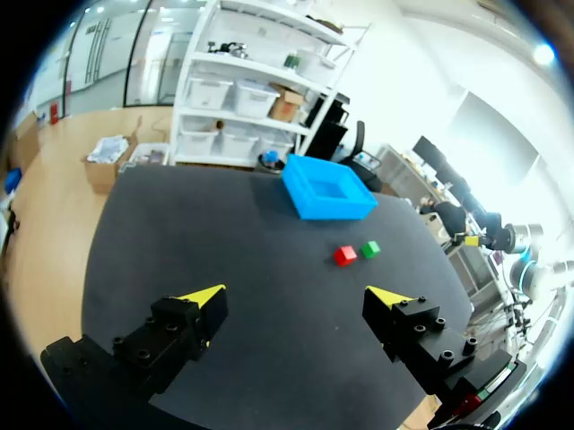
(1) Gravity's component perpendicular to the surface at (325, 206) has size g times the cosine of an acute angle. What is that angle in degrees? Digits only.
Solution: 88
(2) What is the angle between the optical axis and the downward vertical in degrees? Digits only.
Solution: 49
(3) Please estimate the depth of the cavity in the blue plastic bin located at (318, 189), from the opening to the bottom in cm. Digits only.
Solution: 6.6
